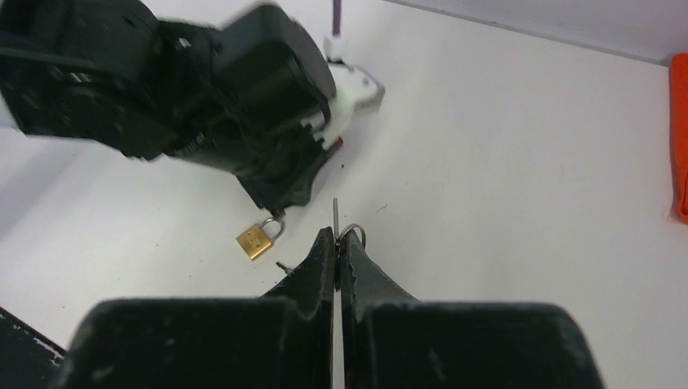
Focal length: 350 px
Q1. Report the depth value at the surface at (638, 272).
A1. 39.3 cm

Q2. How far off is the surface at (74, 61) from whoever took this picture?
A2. 15.9 cm

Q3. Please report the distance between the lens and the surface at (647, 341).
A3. 36.1 cm

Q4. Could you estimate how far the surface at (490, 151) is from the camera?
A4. 47.9 cm

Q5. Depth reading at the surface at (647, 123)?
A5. 48.6 cm

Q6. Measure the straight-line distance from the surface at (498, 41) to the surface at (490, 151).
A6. 22.6 cm

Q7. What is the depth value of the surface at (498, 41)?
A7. 57.9 cm

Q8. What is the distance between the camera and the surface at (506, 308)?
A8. 3.4 cm

